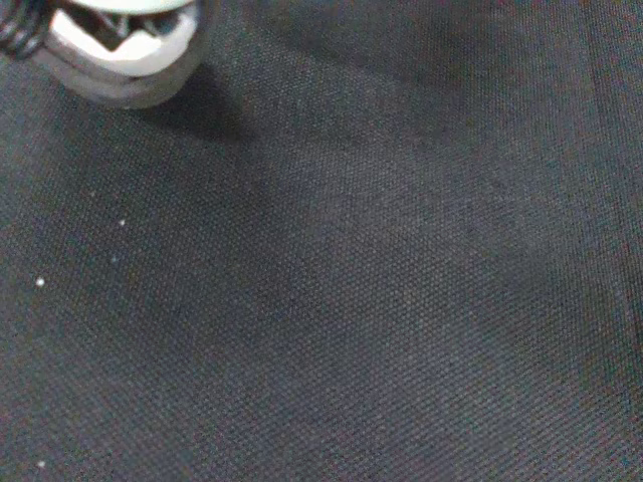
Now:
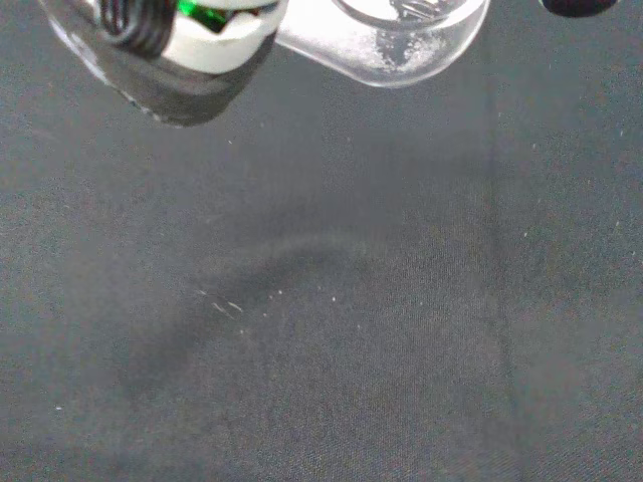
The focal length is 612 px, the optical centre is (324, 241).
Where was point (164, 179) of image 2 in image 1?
out of view
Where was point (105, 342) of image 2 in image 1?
out of view
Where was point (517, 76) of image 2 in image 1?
out of view
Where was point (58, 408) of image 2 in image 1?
out of view
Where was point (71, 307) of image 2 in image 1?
out of view
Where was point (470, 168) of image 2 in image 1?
out of view
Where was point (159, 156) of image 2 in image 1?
out of view
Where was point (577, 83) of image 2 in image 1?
out of view
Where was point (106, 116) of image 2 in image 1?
out of view
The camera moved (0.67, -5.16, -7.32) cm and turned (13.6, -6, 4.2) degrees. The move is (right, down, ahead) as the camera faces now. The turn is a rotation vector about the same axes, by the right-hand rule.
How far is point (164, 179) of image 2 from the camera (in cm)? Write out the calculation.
In image 1: out of view, so can't triangulate
Depth by eye ≈ 27.6 cm
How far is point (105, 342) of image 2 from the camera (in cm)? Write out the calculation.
In image 1: out of view, so can't triangulate
Depth by eye ≈ 21.8 cm
